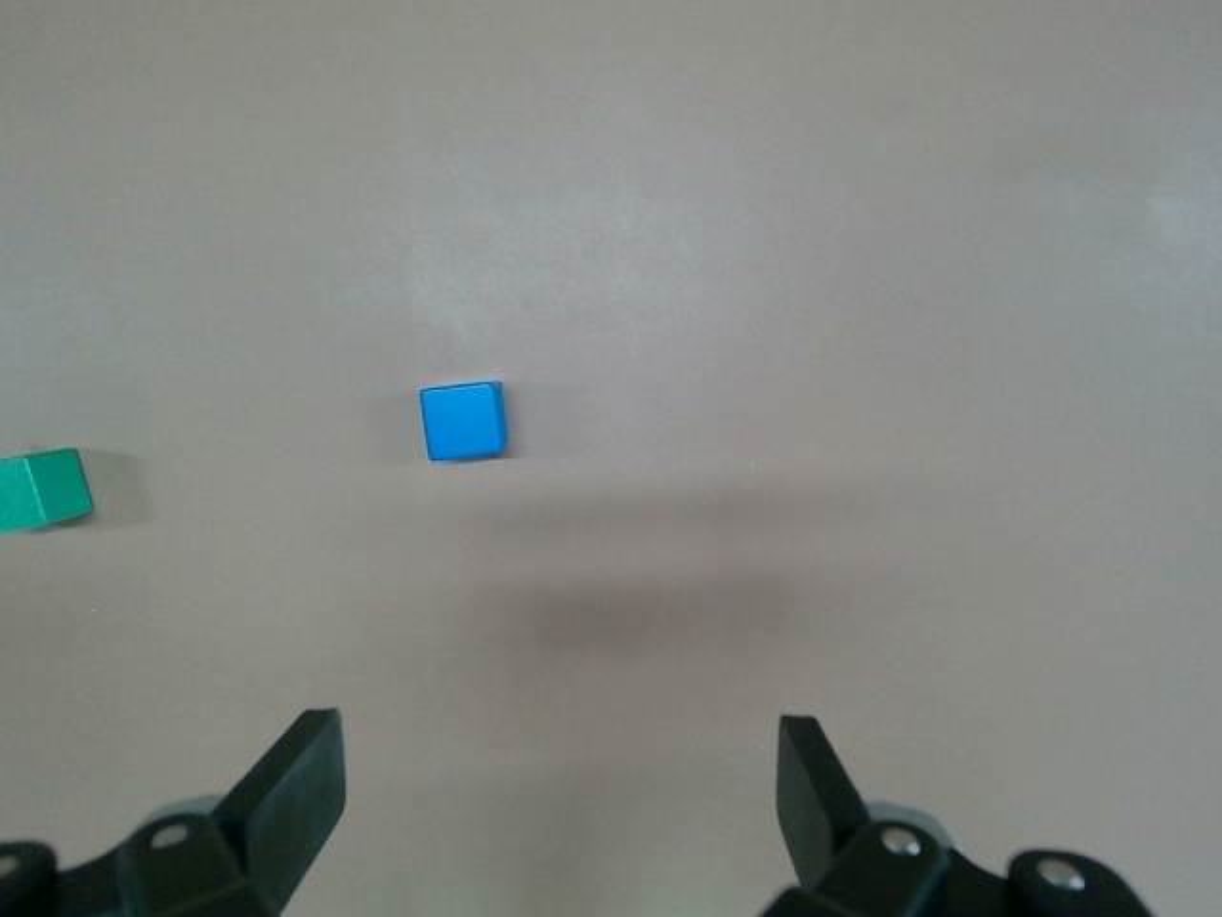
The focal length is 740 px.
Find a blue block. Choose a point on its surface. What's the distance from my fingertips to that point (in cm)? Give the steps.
Where the fingertips would meet: pixel (567, 730), depth ≈ 16.4 cm
Blue block: pixel (464, 421), depth ≈ 50.9 cm
Ahead = object depth - fingertip depth = 50.9 - 16.4 = 34.5 cm
Right of the fingertips ≈ -9.3 cm
Down from the fingertips ≈ -8.7 cm
Straight-line distance = sqrt(ahead^2 + right^2 + down^2) = sqrt(34.5^2 + (-9.3)^2 + (-8.7)^2) = 36.8 cm
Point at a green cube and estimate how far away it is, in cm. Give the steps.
Pixel: (42, 490)
Edge pixels: (36, 453), (48, 526)
Size in pixels = sqrt((48 - 36)^2 + (526 - 453)^2) = 74 px
Actual size ≈ 5.2 cm
Depth = focal length * actual size / size in pixels = 740 * 5.2 / 74 = 52.0 cm
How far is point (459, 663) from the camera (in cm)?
57.6
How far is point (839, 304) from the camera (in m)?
0.54
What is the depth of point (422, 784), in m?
0.59
